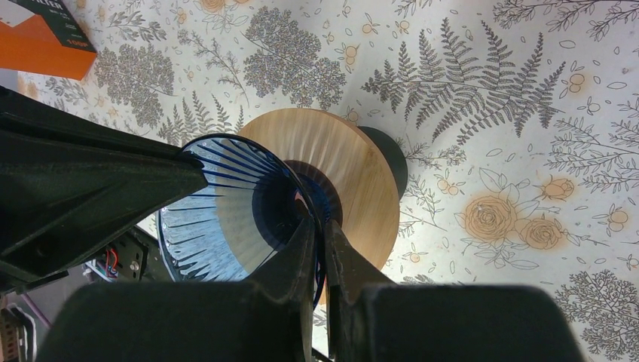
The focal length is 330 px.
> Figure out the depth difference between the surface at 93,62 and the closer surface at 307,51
around 13.5 cm
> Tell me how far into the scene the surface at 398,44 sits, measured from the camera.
around 28.8 cm
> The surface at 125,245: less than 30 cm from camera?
no
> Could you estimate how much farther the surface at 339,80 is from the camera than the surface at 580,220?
around 6.0 cm
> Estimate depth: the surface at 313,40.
around 31.9 cm
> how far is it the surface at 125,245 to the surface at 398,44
around 47.1 cm
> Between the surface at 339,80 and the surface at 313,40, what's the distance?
around 4.8 cm
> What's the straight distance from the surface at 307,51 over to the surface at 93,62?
around 34.2 cm
